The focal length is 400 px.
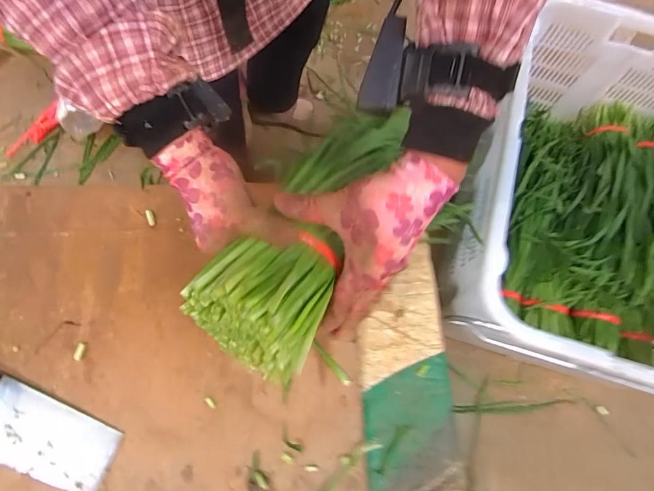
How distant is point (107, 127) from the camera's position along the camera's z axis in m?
0.999

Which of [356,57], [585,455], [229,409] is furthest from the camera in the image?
[356,57]

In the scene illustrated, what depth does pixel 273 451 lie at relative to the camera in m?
0.467

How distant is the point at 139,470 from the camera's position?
1.481 feet

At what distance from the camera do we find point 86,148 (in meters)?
0.988

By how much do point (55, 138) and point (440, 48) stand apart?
42.18 inches

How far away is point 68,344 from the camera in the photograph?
1.602 ft

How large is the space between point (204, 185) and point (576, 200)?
75.5 centimetres

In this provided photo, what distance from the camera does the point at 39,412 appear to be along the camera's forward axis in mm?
455

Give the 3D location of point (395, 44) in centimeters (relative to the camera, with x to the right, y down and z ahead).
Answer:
(5.0, -15.1, 29.7)

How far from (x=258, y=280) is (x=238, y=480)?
297 mm

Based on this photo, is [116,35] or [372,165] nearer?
[116,35]

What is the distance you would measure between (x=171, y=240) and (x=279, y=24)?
0.333 m

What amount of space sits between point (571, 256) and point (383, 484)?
532 millimetres

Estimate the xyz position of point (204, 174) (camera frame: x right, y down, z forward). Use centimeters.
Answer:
(-10.3, -6.0, 32.2)

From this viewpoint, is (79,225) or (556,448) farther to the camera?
(556,448)

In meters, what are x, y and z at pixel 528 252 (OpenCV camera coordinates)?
(0.385, 0.013, 0.788)

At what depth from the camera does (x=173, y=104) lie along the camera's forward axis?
308mm

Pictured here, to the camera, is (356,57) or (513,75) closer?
(513,75)

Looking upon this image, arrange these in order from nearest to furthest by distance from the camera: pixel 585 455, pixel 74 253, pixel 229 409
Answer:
pixel 229 409, pixel 74 253, pixel 585 455

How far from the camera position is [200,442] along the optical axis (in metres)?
0.466

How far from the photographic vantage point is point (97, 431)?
459 millimetres

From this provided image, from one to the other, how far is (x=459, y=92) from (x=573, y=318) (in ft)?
2.263
